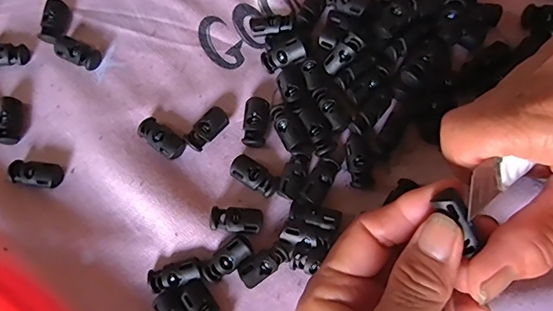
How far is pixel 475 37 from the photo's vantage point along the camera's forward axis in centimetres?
26.8

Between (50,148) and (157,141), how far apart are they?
6.5cm

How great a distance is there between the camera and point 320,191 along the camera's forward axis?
0.805 ft

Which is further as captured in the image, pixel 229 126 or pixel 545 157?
pixel 229 126

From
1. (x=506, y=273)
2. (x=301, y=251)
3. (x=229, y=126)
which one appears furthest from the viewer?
(x=229, y=126)

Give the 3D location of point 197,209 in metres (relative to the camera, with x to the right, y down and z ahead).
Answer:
(-0.043, 0.029, 0.246)

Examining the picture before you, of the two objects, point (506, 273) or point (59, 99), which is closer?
point (506, 273)

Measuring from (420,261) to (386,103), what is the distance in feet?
0.34

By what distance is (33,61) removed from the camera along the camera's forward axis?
0.927 ft

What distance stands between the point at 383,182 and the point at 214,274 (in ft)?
0.34

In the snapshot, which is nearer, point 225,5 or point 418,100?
point 418,100

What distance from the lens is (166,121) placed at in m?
0.27

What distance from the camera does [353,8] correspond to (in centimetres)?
26.9

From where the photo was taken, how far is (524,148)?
6.68 inches

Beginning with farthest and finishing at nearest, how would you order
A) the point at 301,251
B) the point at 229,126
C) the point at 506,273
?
1. the point at 229,126
2. the point at 301,251
3. the point at 506,273

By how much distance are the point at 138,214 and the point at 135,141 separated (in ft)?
0.14

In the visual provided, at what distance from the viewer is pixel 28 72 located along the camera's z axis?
0.920 feet

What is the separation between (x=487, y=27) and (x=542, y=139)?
12.8 centimetres

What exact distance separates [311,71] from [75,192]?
152mm

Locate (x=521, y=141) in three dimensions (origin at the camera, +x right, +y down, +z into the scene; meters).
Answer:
(0.091, -0.005, 0.169)

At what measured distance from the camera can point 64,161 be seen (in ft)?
0.86

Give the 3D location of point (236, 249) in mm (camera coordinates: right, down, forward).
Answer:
(-21, 48, 233)

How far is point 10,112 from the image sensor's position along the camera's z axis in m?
0.27
